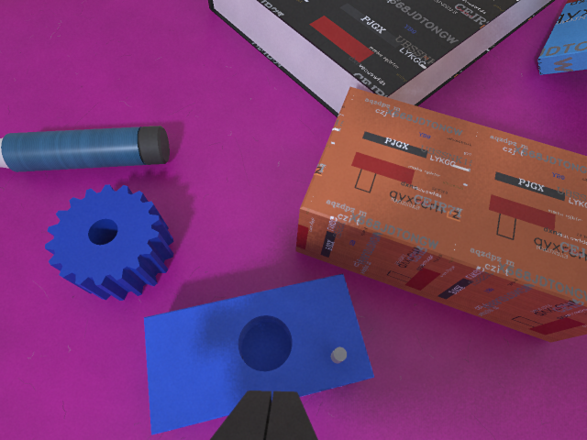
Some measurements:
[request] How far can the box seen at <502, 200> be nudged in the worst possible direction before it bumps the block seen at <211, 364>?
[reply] About 10 millimetres.
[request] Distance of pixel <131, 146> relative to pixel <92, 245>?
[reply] About 52 millimetres.
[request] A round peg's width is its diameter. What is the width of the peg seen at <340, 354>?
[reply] About 4 millimetres.
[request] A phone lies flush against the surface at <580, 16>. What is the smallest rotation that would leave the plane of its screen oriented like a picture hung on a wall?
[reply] About 53°.
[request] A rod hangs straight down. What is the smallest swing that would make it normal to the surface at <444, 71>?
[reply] About 90°.
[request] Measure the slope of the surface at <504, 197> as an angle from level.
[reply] About 0°.
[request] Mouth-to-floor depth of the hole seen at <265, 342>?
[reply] About 13 millimetres.
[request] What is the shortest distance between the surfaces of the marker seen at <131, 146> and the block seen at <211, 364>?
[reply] About 75 millimetres.
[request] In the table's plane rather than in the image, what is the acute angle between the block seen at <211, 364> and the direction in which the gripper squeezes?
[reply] About 15°.
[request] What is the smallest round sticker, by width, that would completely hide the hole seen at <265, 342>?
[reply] About 19 millimetres.
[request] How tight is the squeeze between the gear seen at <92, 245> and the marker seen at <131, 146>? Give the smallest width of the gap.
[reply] About 20 millimetres.
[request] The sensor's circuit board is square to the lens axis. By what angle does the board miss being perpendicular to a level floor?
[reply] About 64°.
